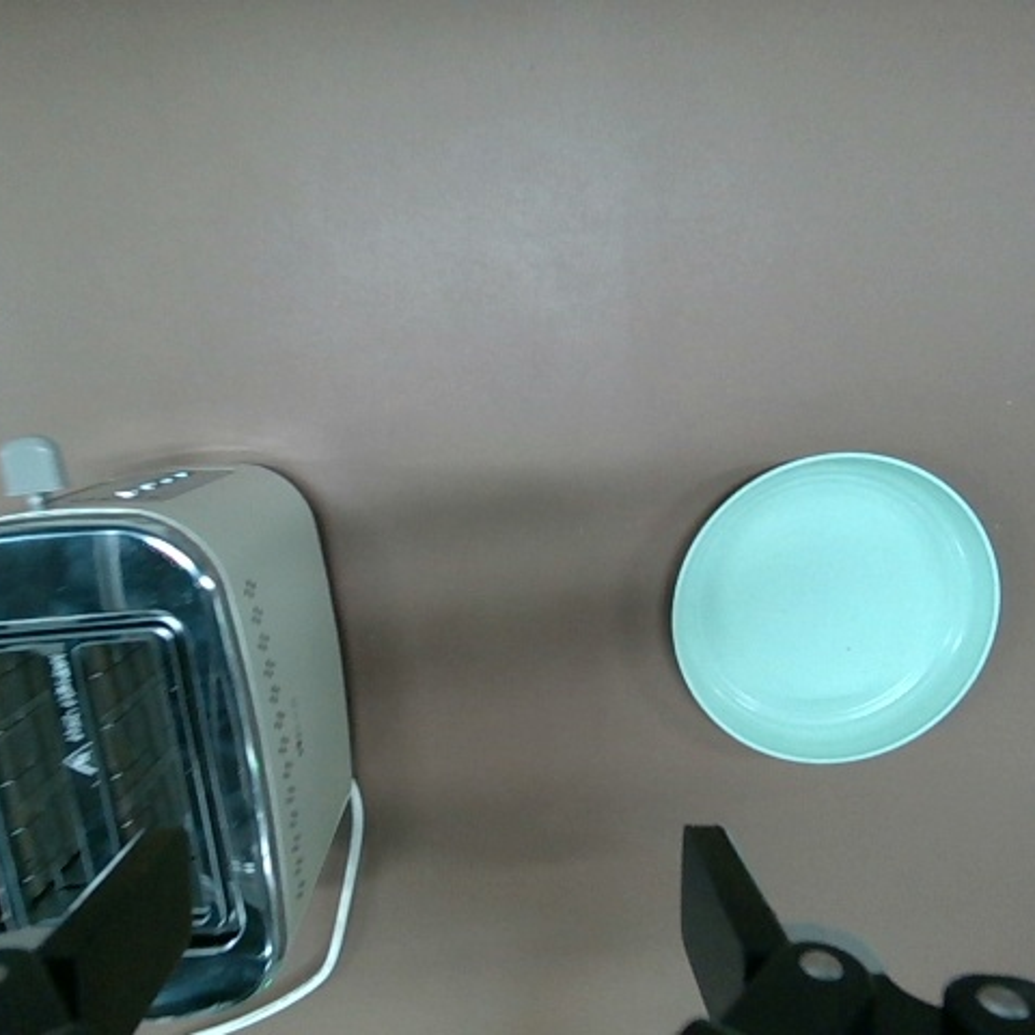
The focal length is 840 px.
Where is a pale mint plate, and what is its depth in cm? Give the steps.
Location: (837, 594)
Opposite edges: (673, 608), (999, 608)
Size in pixels = 999 - 673 = 326 px
Actual size ≈ 19.9 cm
Depth = focal length · actual size / size in pixels = 840 · 19.9 / 326 = 51.3 cm
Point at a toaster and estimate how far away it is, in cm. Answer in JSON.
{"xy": [123, 647], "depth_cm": 36.8}
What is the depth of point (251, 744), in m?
0.367
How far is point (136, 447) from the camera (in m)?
0.520
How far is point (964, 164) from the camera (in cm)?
47.2
